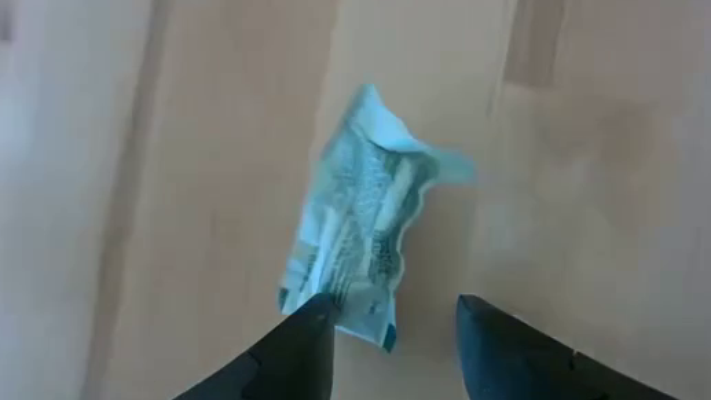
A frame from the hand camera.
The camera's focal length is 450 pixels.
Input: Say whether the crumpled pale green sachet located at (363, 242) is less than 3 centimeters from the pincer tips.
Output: Yes
